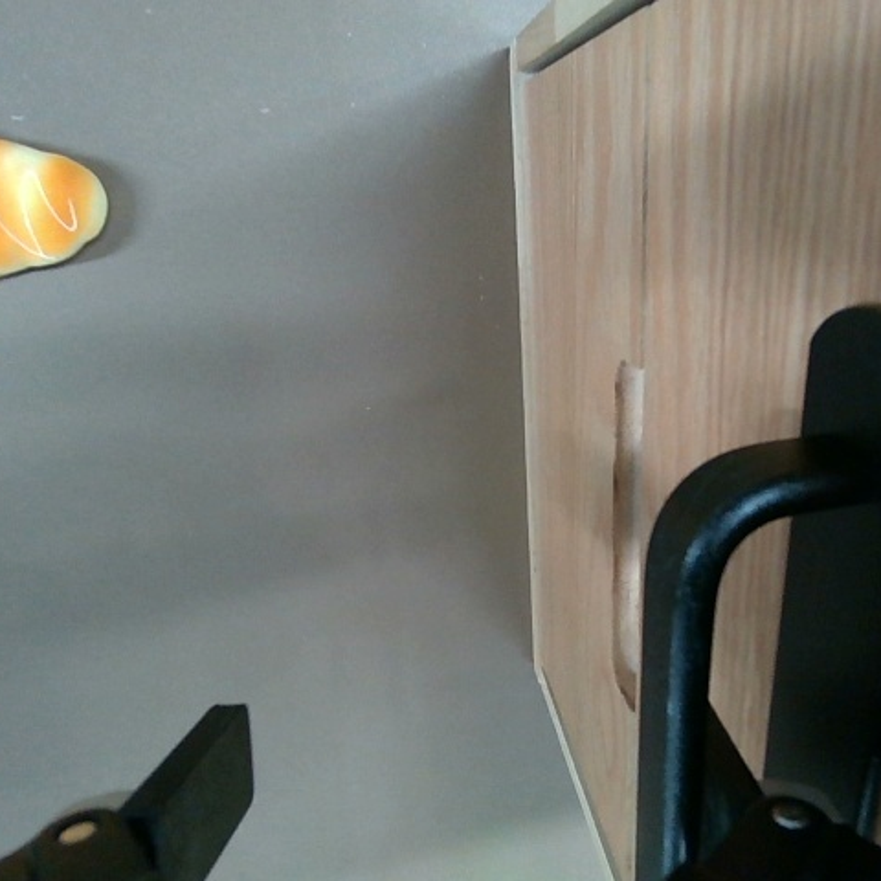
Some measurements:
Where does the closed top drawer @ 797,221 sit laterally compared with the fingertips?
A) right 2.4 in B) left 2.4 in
A
